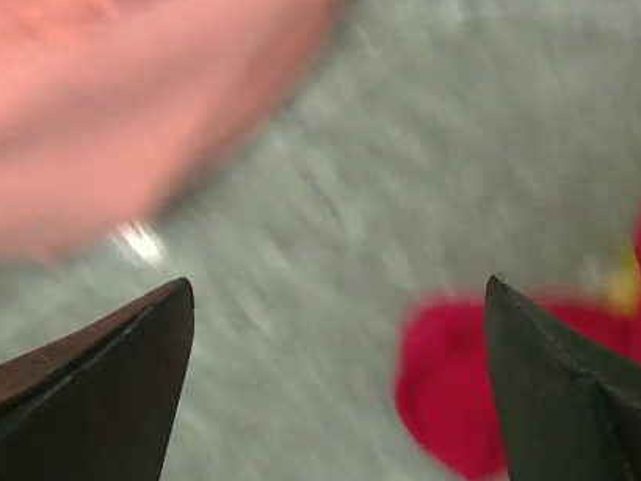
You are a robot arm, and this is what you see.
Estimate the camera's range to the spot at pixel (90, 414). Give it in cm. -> 9.8 cm
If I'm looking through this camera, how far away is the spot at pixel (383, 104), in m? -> 0.368 m
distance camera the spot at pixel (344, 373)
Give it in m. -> 0.390 m
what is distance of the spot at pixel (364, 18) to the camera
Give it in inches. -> 14.3 in
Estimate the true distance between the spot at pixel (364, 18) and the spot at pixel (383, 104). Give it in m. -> 0.052 m
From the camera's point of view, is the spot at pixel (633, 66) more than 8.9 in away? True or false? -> true
